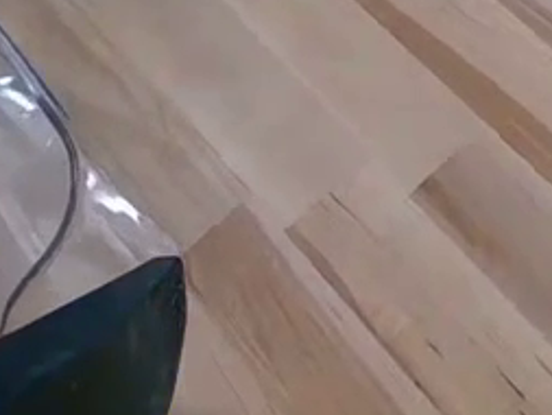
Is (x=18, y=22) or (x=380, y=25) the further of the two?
(x=18, y=22)

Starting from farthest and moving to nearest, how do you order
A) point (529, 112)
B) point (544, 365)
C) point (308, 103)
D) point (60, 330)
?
point (308, 103), point (529, 112), point (544, 365), point (60, 330)

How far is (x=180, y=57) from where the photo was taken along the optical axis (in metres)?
0.329

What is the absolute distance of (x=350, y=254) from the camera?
28.0 cm

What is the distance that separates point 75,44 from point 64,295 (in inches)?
4.71

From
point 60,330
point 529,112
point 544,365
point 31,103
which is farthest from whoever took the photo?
point 31,103

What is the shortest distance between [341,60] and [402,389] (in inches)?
5.54

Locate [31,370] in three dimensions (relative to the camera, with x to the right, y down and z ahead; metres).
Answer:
(-0.024, 0.016, 0.074)

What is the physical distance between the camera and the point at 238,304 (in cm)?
28.6

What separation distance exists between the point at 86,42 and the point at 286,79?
102 mm

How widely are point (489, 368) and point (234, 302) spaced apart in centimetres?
10.1

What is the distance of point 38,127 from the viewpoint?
336 mm

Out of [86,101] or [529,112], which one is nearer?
[529,112]

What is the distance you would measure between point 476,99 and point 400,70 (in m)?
0.035

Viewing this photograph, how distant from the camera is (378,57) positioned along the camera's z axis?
11.92 inches

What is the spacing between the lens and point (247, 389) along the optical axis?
0.901 feet

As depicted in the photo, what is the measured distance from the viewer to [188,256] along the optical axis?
0.976ft

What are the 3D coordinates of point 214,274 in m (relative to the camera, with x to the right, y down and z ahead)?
(-0.023, 0.026, 0.292)

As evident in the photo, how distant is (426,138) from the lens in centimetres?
28.6

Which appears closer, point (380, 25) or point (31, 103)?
point (380, 25)

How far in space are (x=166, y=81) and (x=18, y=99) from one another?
0.235 ft

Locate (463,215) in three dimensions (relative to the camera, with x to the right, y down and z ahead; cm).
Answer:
(7.4, 0.3, 27.3)

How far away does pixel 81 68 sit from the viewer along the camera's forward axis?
340 mm
